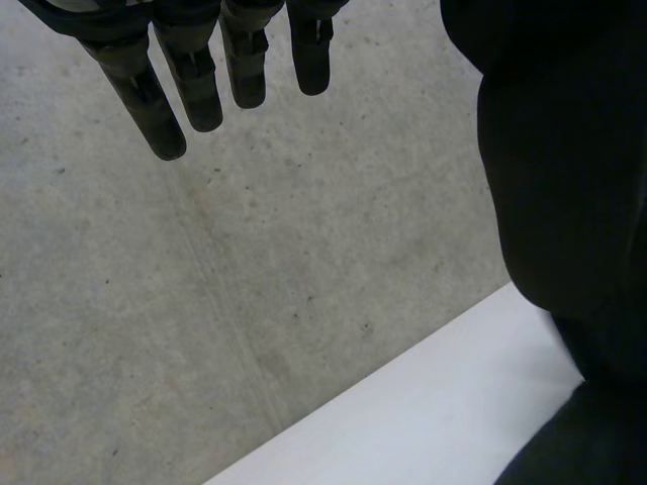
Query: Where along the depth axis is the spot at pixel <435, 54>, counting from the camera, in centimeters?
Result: 91.6 centimeters
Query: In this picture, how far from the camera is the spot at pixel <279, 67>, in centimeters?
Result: 73.8 centimeters
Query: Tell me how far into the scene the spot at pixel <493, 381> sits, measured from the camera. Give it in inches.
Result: 18.7 inches
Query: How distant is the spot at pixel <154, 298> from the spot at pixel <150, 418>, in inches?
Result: 6.6 inches
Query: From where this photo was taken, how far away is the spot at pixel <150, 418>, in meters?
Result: 0.549 meters
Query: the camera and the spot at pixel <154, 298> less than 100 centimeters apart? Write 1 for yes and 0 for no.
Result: 1
